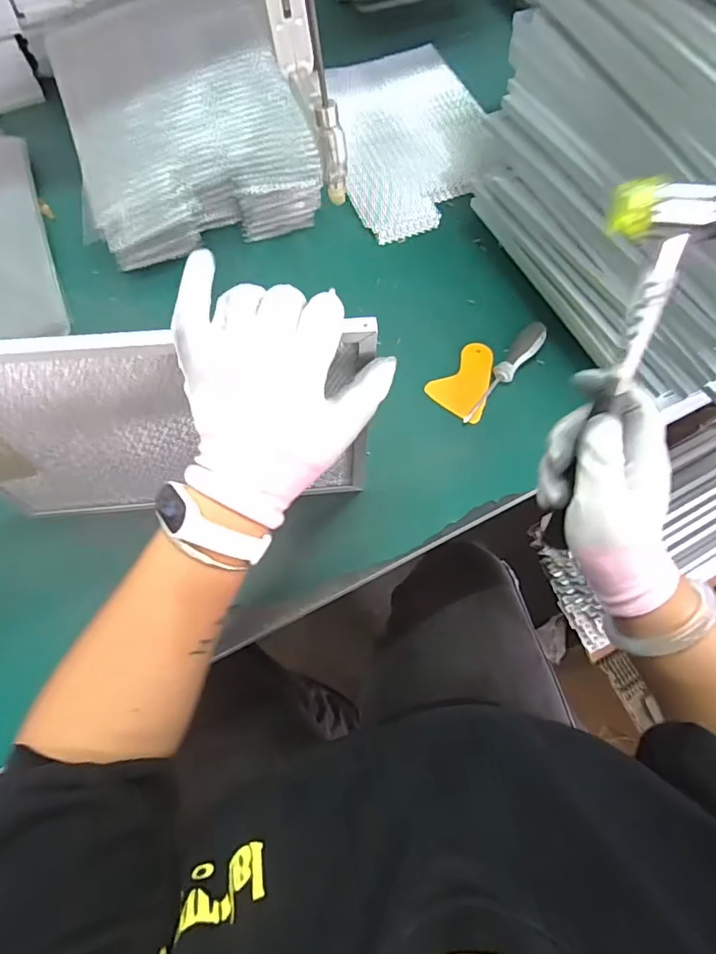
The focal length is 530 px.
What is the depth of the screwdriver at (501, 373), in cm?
61.2
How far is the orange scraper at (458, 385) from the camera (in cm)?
61.6
